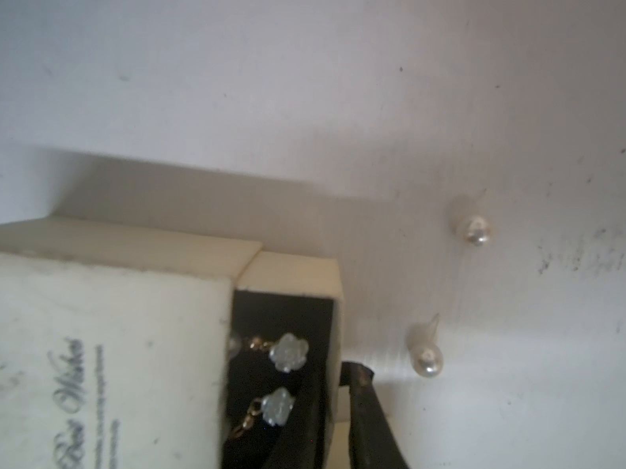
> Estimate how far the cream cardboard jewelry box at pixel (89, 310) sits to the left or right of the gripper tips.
For the cream cardboard jewelry box at pixel (89, 310): 5.9 centimetres left.
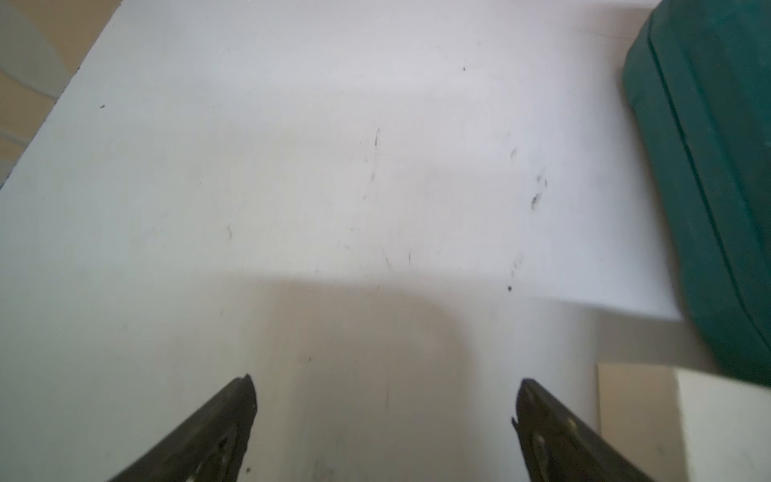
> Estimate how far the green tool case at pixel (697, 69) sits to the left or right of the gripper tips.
For the green tool case at pixel (697, 69): 14.3 centimetres right.
